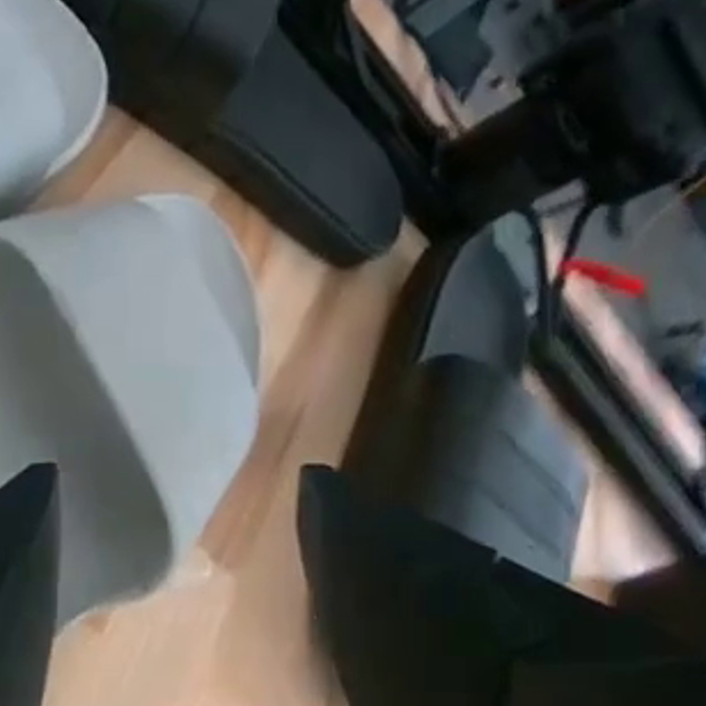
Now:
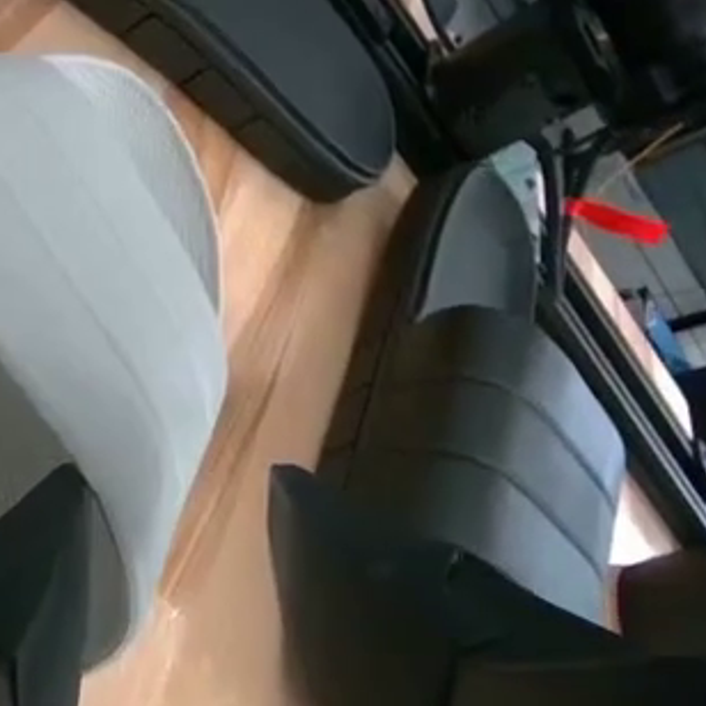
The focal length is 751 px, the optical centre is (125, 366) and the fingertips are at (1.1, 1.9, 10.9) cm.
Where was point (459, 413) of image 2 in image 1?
[444, 440]
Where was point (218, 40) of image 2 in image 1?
[259, 151]
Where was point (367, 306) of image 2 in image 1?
[381, 349]
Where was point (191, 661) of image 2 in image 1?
[237, 613]
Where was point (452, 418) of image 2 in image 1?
[438, 443]
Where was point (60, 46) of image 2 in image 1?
[147, 176]
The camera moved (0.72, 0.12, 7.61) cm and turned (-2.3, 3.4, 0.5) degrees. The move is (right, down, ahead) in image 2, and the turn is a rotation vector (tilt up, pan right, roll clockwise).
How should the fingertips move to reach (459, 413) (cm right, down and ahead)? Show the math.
In image 1: (444, 440)
Lens distortion: small
Corrected for the turn = (444, 440) rotated by (2.3, -3.4, -0.5) degrees = (392, 406)
Shift in x = 392 - 459 = -67 px
Pixels from centre = 392 - 125 = 267 px
Depth = (focal length * move right - pixels from centre * move ahead) / shift = (751 * 0.72 - 267 * 7.61) / (-67) = (540.72 - 2031.87) / (-67) = -1491.15 / (-67) = 22.3 cm
Right of the camera = (x - centre x) * depth / focal length = (459 - 125) * 22.3 / 751 = 9.9 cm
Down from the camera = (y - centre y) * depth / focal length = (413 - 366) * 22.3 / 751 = 1.4 cm
Offset = (right, down, depth) - fingertips = (9.9, 1.4, 22.3) - (1.1, 1.9, 10.9) = (8.8, -0.5, 11.4) cm
Between the fingers? no
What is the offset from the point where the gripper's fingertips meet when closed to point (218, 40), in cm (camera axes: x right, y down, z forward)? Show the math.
In image 1: (259, 151)
Lens distortion: small
Corrected for the turn = (259, 151) rotated by (2.3, -3.4, -0.5) degrees = (213, 119)
Shift in y = 119 - 40 = 79 px
Pixels from centre = 119 - 366 = -247 px
Depth = (focal length * move down - pixels from centre * move ahead) / shift = (751 * 0.12 - (-247) * 7.61) / 79 = (90.12 - (-1879.67)) / 79 = 1969.79 / 79 = 24.9 cm
Right of the camera = (x - centre x) * depth / focal length = (218 - 125) * 24.9 / 751 = 3.1 cm
Down from the camera = (y - centre y) * depth / focal length = (40 - 366) * 24.9 / 751 = -10.8 cm
Offset = (right, down, depth) - fingertips = (3.1, -10.8, 24.9) - (1.1, 1.9, 10.9) = (2.0, -12.7, 14.0) cm
Between the fingers? no
